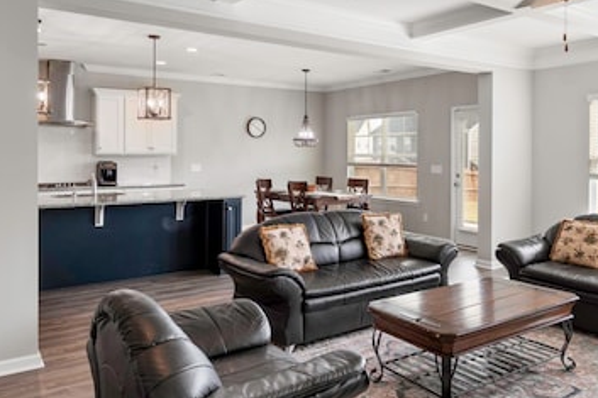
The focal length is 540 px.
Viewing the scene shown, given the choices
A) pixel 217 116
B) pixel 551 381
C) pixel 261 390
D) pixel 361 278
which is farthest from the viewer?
pixel 217 116

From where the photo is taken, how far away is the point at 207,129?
9704 mm

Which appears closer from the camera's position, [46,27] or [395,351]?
[395,351]

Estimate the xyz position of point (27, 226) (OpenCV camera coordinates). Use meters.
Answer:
(-1.78, 0.18, 3.70)

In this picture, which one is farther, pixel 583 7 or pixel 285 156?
pixel 285 156

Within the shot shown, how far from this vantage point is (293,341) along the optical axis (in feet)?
13.0

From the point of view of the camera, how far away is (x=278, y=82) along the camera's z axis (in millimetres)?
10027

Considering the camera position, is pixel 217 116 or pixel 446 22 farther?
pixel 217 116

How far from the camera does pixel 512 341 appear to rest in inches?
161

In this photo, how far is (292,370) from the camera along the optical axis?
198 cm

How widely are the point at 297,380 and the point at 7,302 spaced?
2.58m

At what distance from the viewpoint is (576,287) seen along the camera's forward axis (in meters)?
4.19

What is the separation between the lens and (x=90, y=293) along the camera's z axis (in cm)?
563

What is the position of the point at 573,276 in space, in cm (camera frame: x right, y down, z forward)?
(223, 63, 427)

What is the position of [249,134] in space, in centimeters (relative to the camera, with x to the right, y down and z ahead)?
(-89, -120, 1013)

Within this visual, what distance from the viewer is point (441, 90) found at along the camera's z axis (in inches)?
326

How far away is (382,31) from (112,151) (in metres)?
5.04

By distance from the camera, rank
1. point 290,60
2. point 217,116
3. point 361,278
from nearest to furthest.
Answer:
point 361,278 → point 290,60 → point 217,116

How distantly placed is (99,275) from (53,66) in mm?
3482

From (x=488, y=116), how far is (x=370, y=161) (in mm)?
3495

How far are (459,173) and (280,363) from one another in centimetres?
630

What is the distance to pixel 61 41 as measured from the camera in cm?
691

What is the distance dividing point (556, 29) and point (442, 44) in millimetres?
1184
